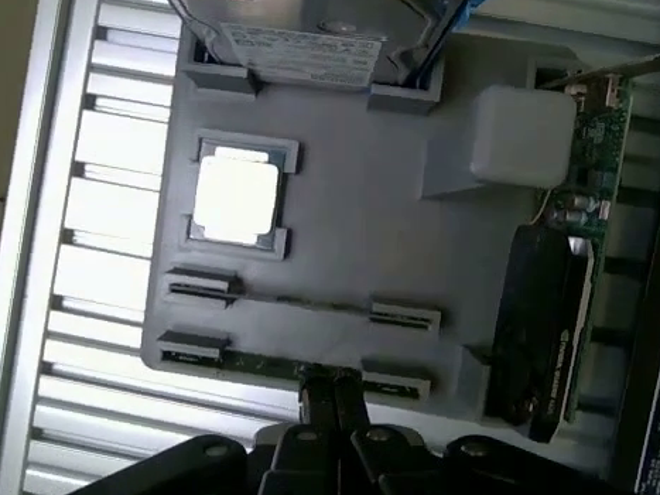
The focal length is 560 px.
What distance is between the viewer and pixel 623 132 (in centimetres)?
22.8

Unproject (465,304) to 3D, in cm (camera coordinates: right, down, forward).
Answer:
(7.3, 3.1, 30.7)

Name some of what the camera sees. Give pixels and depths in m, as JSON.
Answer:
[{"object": "blue-bracketed hard drive", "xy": [303, 12], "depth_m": 0.185}, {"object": "ram", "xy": [260, 364], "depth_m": 0.299}, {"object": "grey holder", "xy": [373, 245], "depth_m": 0.305}, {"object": "silver processor", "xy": [236, 193], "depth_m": 0.290}]

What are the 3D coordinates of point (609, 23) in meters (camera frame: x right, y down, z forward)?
(0.153, -0.123, 0.312)

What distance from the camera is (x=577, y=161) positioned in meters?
0.251

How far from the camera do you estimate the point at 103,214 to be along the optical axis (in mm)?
312

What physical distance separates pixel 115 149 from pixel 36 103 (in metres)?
0.054

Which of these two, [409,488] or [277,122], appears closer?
[409,488]

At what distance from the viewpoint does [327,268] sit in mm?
306

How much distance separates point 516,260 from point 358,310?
0.084 metres

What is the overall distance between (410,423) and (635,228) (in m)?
0.164

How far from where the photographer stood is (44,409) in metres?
0.318

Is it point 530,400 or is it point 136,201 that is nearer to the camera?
point 530,400

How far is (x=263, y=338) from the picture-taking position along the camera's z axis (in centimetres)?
30.7

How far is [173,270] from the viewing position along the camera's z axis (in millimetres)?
293

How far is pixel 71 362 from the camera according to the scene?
1.042 ft

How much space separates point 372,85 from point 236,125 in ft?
0.264
